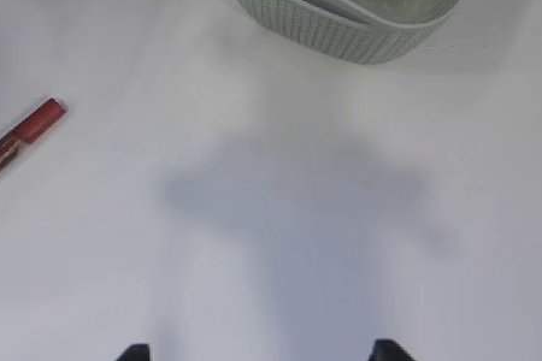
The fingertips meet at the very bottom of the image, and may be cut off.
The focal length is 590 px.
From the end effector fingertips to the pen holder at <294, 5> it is 0.27m.
